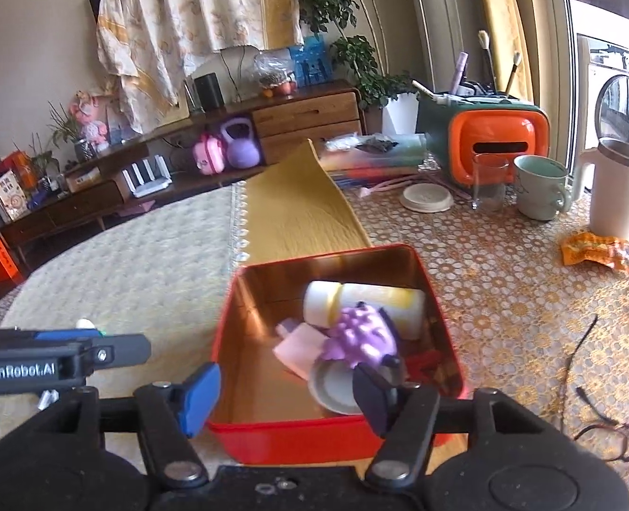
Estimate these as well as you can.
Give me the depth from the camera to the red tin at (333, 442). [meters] Approximately 0.211 m
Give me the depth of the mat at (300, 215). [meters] Approximately 0.558 m
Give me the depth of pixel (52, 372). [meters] Approximately 0.108 m
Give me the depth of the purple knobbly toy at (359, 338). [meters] Approximately 0.243 m
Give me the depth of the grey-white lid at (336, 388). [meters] Approximately 0.255 m
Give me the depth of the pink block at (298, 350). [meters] Approximately 0.299 m
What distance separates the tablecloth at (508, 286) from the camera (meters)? Approximately 0.353 m
